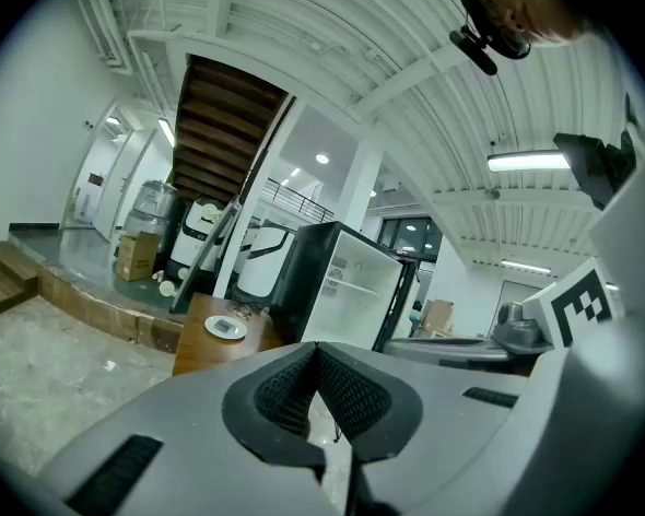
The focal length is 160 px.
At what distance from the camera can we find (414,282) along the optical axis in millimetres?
859

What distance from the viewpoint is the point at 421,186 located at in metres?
2.580

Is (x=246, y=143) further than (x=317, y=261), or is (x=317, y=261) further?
(x=246, y=143)

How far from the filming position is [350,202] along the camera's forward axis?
1834mm

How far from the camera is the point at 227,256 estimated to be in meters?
1.439

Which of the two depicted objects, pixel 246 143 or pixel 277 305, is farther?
pixel 246 143

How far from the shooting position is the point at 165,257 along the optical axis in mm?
1777

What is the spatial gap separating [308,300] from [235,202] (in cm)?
117.3

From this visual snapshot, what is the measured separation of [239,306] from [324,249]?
59.3 cm

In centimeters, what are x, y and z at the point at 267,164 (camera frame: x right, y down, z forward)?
(-57.9, -100.2, 157.6)

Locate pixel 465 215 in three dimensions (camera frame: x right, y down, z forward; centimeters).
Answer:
(310.9, -94.1, 292.9)

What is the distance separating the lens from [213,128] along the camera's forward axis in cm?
197.1

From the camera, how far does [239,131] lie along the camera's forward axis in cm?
207.0

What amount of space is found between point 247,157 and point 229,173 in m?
0.473

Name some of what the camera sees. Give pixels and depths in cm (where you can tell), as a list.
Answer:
- fridge (349,286)
- plate (225,327): 57.5 cm

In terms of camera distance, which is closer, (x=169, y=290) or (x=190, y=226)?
(x=169, y=290)

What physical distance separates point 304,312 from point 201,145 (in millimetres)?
3267

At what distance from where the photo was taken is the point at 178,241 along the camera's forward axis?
1.776m
